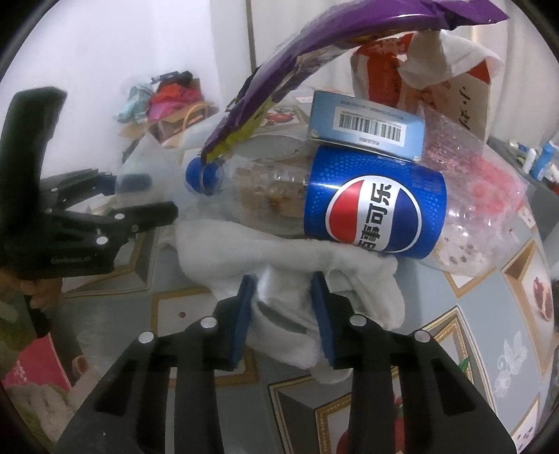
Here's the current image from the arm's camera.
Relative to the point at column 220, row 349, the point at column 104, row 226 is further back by 28 millimetres.
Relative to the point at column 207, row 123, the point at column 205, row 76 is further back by 583 millimetres.
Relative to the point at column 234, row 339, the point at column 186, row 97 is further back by 848 millimetres.
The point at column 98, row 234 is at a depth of 88 millimetres.
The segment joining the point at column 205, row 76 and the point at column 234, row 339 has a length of 1284 millimetres.
